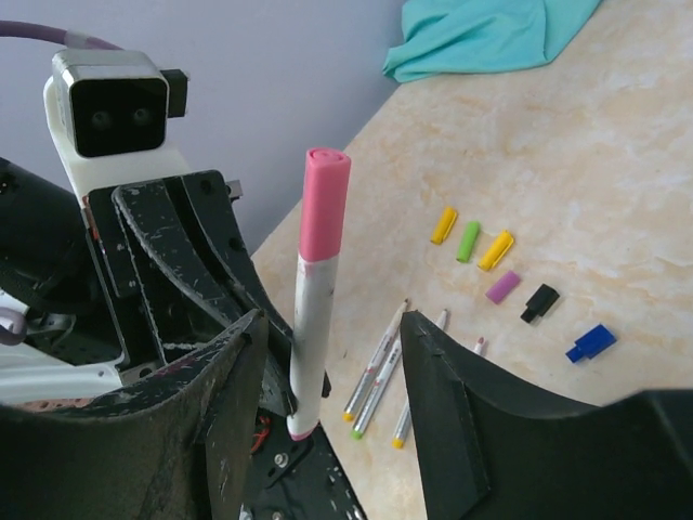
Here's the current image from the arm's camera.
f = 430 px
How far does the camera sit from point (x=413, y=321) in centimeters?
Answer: Approx. 12.9 centimeters.
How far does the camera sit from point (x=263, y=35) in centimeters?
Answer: Approx. 59.4 centimeters.
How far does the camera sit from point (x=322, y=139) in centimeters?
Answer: Approx. 70.5 centimeters.
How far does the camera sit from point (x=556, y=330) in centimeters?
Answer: Approx. 32.8 centimeters.
